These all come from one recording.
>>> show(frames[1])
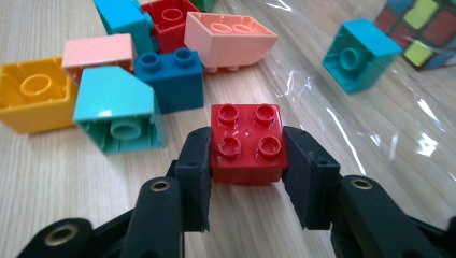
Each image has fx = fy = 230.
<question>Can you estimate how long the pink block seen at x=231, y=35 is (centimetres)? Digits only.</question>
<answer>5.4</answer>
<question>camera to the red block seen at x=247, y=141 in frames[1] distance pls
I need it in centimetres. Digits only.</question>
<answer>9.4</answer>
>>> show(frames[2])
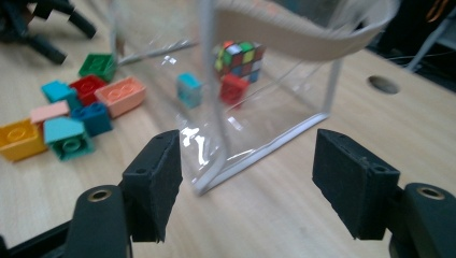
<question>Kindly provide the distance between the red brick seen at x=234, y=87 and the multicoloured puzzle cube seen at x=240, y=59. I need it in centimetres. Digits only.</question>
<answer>3.9</answer>
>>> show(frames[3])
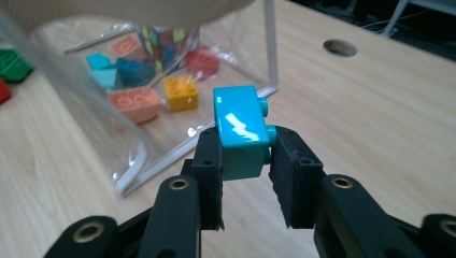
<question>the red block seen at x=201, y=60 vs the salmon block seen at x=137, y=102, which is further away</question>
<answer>red block</answer>
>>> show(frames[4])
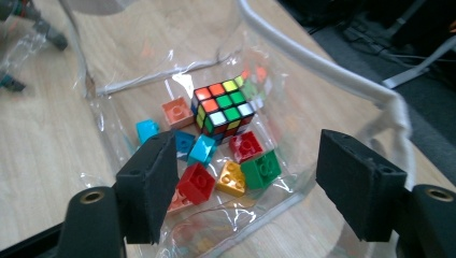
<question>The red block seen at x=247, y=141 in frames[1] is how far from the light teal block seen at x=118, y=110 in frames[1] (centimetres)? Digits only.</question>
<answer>5.4</answer>
